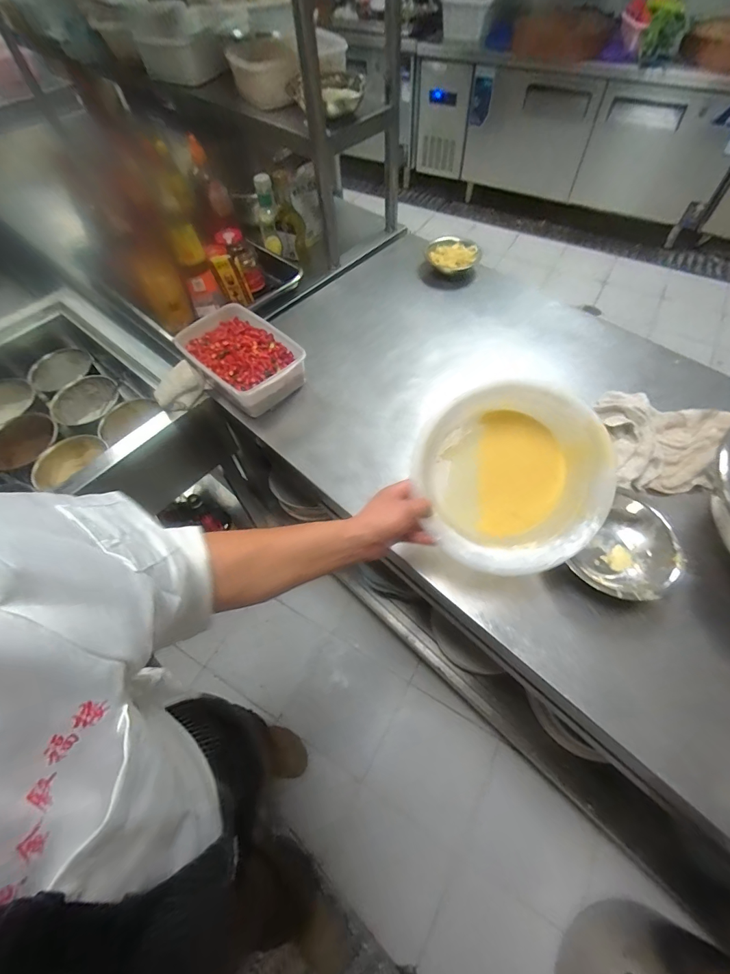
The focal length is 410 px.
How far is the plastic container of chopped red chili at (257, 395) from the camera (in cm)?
90.2
